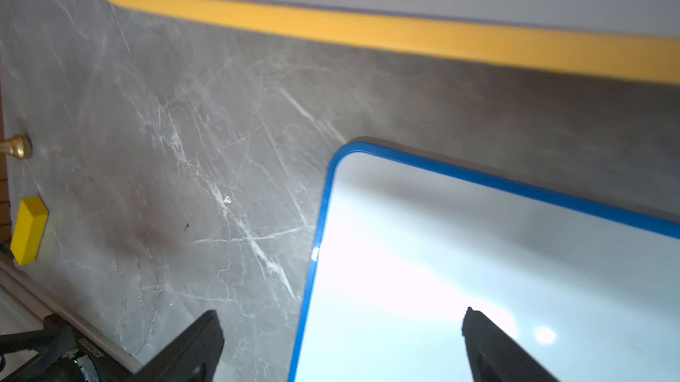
Lateral offset, tool tip to the yellow block at (34, 213) in cm? Roughly is fine.
38 left
Which side would I find the whiteboard at (595, 281) on relative to my fingers, left or right?
right
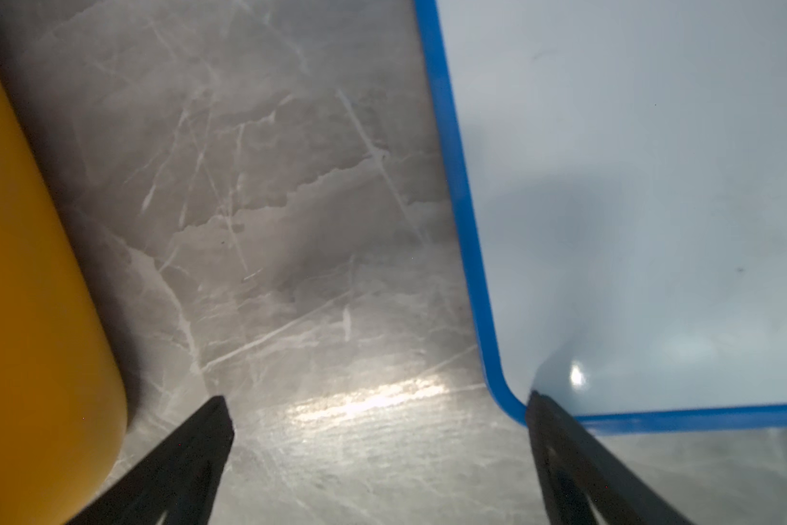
Lateral offset, tool tip to the yellow block at (29, 408) in cm? Roughly is fine.
11 left
